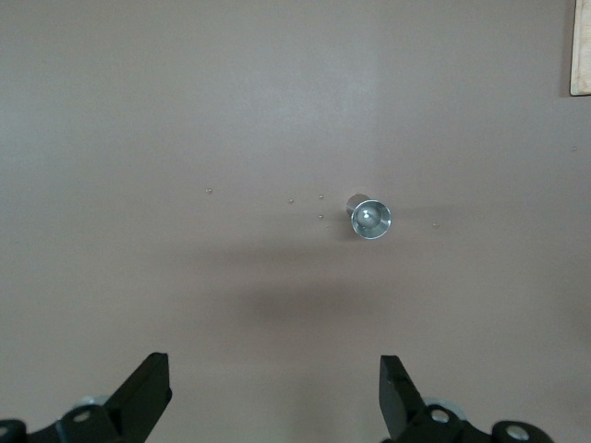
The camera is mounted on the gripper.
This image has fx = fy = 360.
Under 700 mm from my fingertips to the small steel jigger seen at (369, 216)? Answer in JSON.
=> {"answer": true}
